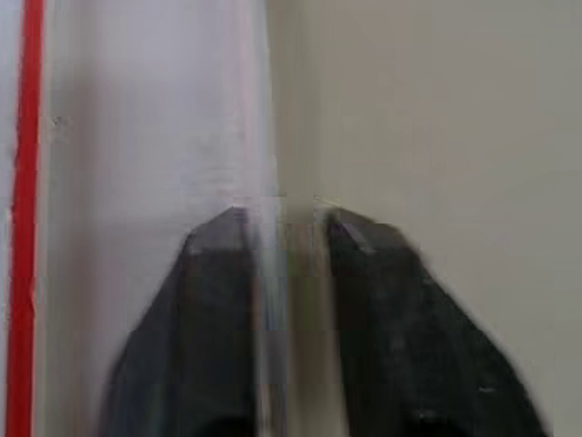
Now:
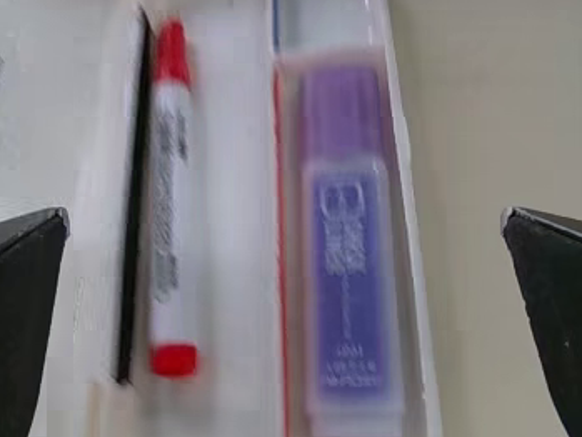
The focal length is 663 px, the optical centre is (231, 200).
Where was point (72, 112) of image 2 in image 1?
out of view
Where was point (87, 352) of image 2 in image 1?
out of view
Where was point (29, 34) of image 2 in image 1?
out of view
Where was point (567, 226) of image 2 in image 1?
on the gripper
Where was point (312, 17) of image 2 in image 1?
out of view
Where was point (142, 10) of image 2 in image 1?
out of view
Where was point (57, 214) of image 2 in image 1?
on the gripper
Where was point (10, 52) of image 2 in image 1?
out of view
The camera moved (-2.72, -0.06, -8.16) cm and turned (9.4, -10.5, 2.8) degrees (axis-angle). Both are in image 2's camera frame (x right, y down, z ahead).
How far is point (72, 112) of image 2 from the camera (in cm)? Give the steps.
In image 1: out of view, so can't triangulate
Estimated depth: about 21.6 cm
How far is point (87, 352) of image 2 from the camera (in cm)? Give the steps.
In image 1: out of view, so can't triangulate
Estimated depth: about 18.7 cm
